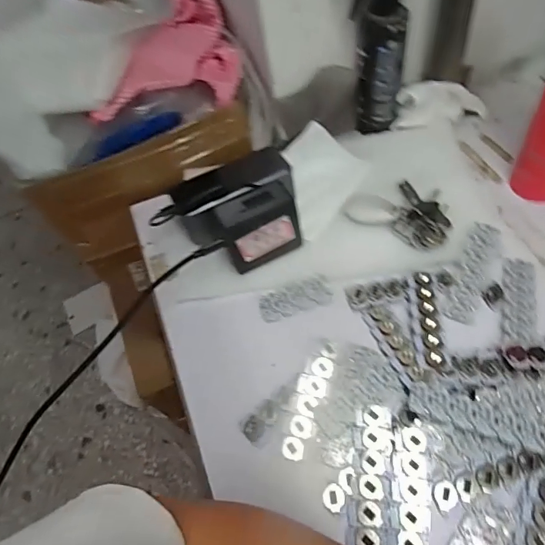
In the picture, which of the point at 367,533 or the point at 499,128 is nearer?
the point at 367,533

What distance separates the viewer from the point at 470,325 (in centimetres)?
39.4

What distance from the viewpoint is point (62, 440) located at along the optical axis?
1.24 m

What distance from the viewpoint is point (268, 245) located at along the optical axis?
44.4cm

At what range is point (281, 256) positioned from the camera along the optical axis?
0.47 meters

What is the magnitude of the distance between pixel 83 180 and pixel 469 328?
17.83 inches

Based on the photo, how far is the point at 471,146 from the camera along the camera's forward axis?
0.54 meters

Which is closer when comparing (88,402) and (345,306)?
(345,306)

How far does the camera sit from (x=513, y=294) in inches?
15.78

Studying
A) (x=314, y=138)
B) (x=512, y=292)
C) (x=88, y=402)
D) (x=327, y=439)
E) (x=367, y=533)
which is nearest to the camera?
(x=367, y=533)

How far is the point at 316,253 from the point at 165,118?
26.1cm

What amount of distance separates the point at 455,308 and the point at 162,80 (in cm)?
43.8

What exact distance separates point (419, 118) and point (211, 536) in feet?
1.68

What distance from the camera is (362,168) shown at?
0.52m

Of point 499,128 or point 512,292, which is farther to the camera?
point 499,128

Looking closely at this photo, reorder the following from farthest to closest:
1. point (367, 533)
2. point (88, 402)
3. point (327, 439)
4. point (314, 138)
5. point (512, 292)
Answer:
point (88, 402)
point (314, 138)
point (512, 292)
point (327, 439)
point (367, 533)

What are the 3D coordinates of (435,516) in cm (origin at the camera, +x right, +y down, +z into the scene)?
(12.3, 18.3, 30.4)

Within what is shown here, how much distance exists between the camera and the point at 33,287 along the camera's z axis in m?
1.57

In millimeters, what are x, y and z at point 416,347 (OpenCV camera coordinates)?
(132, 68, 375)

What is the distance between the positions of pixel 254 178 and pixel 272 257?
0.09 metres

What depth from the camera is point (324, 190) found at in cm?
51.3

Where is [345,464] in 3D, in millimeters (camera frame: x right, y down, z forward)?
(60, 154, 336)

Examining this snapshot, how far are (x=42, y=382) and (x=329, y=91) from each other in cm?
123.4
